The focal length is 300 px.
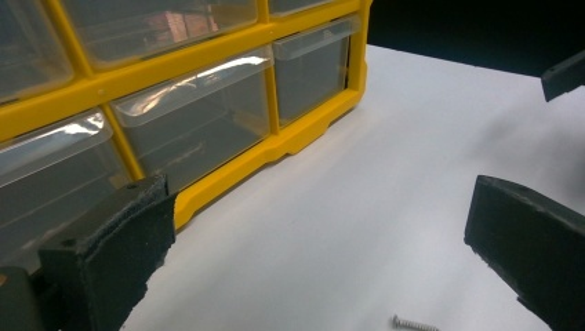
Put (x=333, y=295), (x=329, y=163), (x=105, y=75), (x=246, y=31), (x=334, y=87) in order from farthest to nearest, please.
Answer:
(x=334, y=87), (x=329, y=163), (x=246, y=31), (x=333, y=295), (x=105, y=75)

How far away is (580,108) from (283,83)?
1.076 ft

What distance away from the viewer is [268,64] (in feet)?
0.718

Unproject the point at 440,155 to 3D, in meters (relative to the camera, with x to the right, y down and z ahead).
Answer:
(0.137, -0.010, 0.276)

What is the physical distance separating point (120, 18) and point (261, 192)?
0.499 ft

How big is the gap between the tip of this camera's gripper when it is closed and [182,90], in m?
0.110

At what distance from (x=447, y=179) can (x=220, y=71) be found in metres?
0.200

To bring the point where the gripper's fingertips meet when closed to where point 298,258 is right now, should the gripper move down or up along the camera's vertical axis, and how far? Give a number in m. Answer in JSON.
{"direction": "down", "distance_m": 0.054}

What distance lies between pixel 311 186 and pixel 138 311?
0.485 feet

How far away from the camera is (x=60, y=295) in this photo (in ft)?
0.185

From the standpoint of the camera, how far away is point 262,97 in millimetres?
245

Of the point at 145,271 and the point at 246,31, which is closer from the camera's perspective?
the point at 145,271

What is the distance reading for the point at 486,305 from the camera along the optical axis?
0.169 metres

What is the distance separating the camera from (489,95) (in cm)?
35.7

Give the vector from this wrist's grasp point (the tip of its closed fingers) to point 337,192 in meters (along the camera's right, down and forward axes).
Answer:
(0.027, 0.014, 0.132)

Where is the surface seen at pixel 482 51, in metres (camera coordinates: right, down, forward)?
(0.281, -0.169, 0.440)

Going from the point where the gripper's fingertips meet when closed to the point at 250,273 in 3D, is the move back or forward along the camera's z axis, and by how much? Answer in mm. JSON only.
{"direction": "forward", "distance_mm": 79}

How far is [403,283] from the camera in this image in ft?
0.597

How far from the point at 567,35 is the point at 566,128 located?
159 millimetres

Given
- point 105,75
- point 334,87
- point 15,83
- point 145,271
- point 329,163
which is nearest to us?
point 145,271

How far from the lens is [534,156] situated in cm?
26.6

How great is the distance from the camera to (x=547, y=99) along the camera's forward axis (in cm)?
24.2

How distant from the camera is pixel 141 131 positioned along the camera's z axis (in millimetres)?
177

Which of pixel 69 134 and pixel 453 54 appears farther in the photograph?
pixel 453 54

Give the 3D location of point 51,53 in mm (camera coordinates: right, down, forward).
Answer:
(-108, -50, 133)

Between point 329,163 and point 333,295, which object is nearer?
point 333,295
